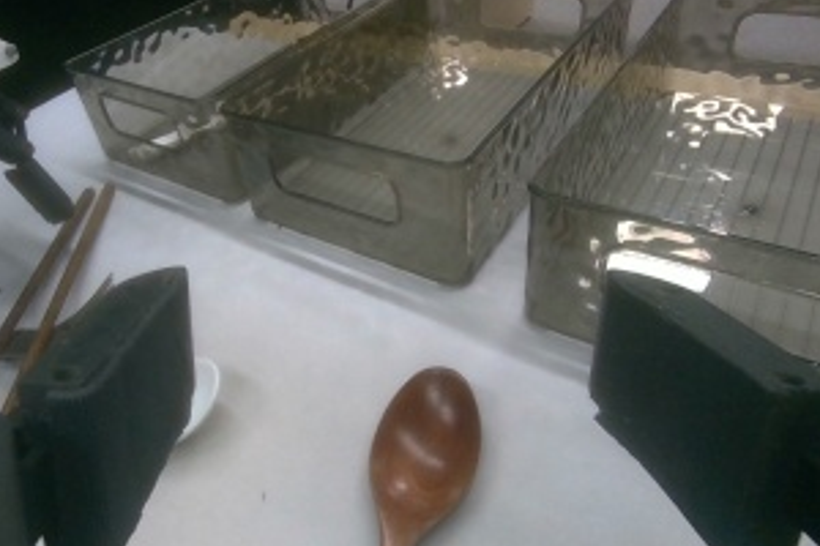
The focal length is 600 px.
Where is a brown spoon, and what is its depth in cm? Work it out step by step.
Pixel: (425, 446)
Opposite edges: (373, 479), (471, 479)
Span in pixels = 471 - 373 = 98 px
Physical span ≈ 3.6 cm
Depth = focal length * physical span / span in pixels = 600 * 3.6 / 98 = 22.0 cm
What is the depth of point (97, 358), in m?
0.073
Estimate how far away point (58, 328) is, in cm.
32.8
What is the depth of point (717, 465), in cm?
7.1
